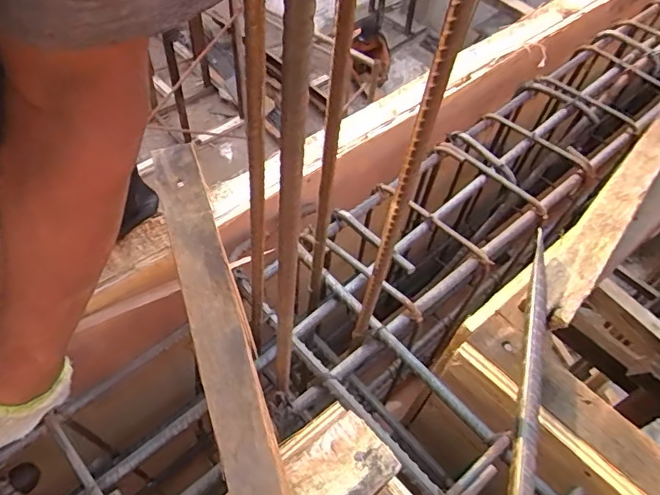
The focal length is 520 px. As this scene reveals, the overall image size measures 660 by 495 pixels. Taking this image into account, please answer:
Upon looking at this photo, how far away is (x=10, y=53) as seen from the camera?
0.249m

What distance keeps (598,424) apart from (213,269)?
32.1 centimetres

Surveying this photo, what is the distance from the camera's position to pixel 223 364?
0.366m

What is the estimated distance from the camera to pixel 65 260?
321 millimetres

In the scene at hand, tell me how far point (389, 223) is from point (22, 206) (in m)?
0.222

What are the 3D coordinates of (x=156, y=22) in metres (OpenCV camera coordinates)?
(-0.081, -0.105, 0.240)

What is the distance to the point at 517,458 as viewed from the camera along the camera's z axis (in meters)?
0.356

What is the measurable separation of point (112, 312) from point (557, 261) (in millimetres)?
401

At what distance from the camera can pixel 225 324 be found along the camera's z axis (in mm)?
379

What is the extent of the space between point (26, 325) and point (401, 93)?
0.456 metres

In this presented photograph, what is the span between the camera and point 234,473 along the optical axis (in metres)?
0.335

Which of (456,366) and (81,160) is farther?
(456,366)

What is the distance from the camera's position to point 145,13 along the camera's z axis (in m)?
0.233

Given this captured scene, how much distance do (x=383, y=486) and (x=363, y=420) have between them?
0.051m

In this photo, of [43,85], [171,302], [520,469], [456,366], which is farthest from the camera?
[171,302]

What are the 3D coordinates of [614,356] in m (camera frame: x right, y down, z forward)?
(0.572, 0.220, 1.047)

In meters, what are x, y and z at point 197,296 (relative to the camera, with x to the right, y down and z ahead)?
(-0.100, 0.037, 0.390)

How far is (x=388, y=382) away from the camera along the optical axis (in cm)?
61.0

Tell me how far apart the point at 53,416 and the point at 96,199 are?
0.643 ft

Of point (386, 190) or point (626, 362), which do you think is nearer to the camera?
point (386, 190)

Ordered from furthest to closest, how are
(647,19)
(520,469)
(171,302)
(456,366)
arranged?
1. (647,19)
2. (171,302)
3. (456,366)
4. (520,469)

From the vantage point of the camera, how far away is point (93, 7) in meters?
0.218

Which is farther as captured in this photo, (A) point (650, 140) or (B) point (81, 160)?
(A) point (650, 140)
